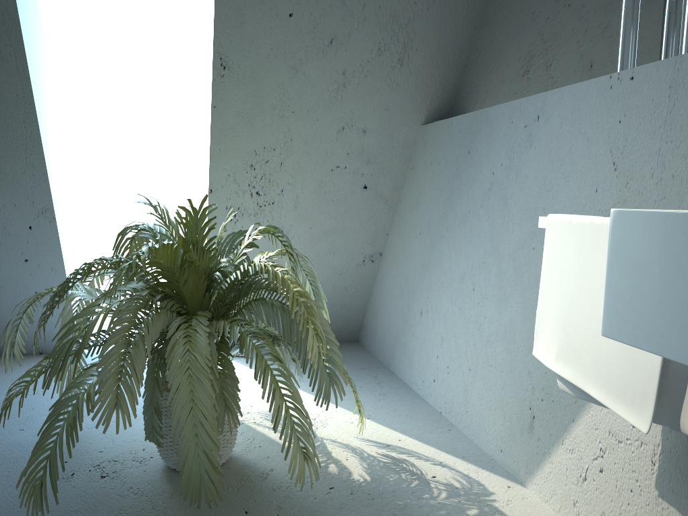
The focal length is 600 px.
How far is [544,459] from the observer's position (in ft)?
5.89

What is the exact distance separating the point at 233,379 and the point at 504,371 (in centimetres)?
90

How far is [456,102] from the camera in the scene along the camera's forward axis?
2.64 meters

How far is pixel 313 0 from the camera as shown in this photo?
2243mm

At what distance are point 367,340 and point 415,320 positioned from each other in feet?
2.52

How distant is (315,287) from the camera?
7.33 feet

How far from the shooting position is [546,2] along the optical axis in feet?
6.51

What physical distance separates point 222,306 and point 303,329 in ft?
0.98

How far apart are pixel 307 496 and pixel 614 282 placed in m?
1.22

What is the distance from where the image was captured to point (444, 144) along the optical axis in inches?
97.7

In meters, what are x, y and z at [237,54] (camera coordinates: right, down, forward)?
(-0.42, -0.79, 2.33)

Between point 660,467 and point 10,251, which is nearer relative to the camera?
point 660,467

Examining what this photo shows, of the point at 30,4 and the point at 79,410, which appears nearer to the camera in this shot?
the point at 79,410

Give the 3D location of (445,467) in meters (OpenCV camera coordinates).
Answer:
(0.34, 0.71, 2.01)

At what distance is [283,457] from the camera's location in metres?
2.06

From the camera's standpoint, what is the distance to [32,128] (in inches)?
93.5

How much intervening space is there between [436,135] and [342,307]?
1.28 m

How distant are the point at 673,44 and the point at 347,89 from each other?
133 centimetres

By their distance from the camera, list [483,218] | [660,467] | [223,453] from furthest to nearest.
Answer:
[483,218] > [223,453] > [660,467]

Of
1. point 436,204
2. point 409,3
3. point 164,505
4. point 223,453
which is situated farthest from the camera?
point 436,204

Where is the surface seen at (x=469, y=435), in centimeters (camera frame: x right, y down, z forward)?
(47, 67, 227)

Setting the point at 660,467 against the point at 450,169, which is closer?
the point at 660,467

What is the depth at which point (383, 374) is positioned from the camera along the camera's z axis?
3.06 metres
